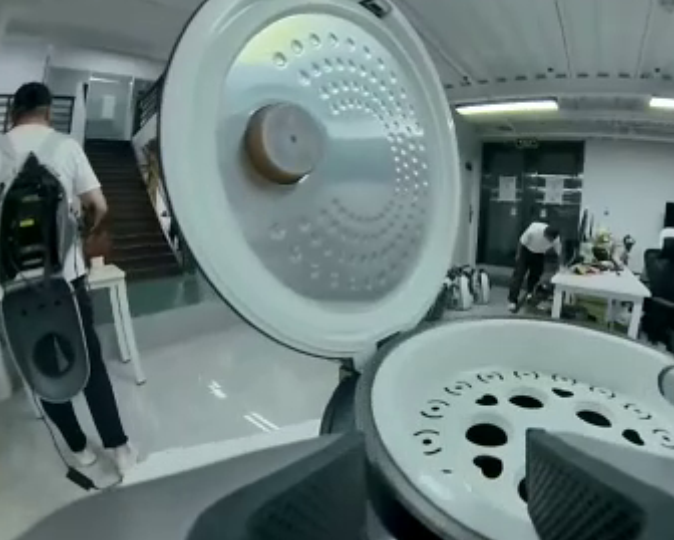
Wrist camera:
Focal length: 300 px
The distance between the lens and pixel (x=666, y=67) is 144 cm.
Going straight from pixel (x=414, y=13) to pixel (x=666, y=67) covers 250 cm.
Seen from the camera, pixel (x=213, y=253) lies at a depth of 13 cm.
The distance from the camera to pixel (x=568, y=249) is 174 cm.
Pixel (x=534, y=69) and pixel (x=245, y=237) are 380 cm apart.
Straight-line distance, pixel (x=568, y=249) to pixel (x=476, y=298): 193 cm.
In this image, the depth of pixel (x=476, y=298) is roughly 359 cm.
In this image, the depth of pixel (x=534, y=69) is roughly 247 cm.
